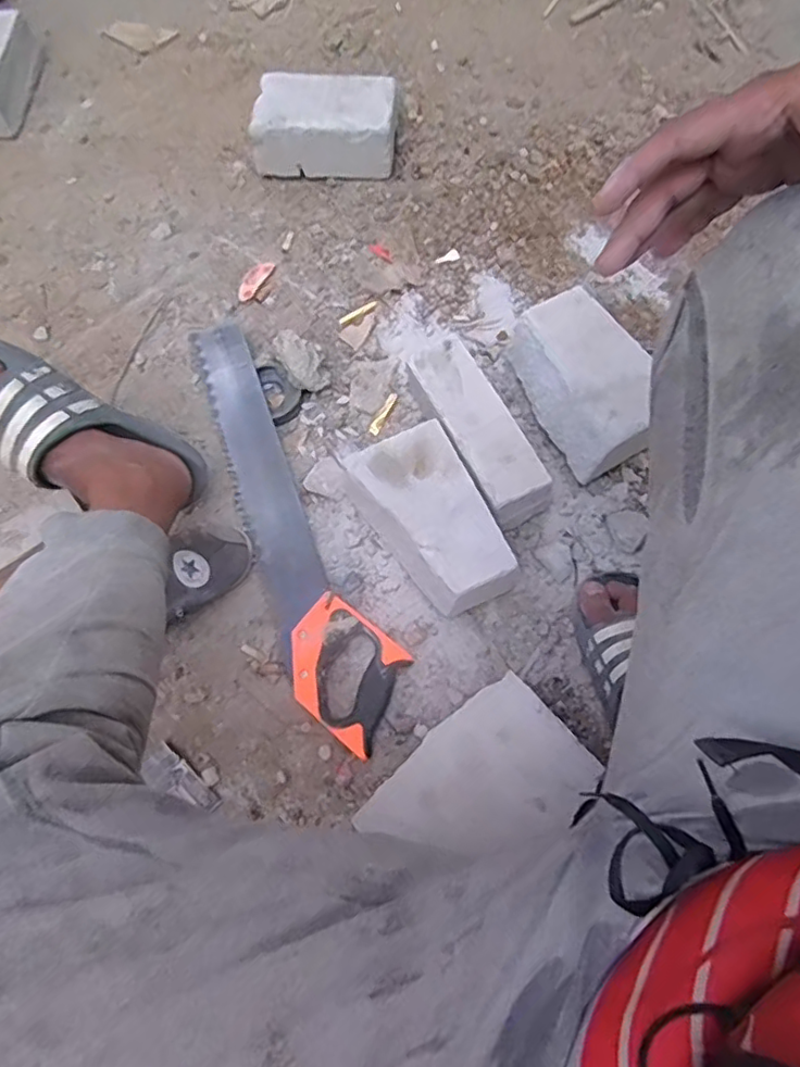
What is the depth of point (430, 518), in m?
0.664
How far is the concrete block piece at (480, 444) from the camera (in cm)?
73.3
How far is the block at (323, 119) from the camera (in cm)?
94.3
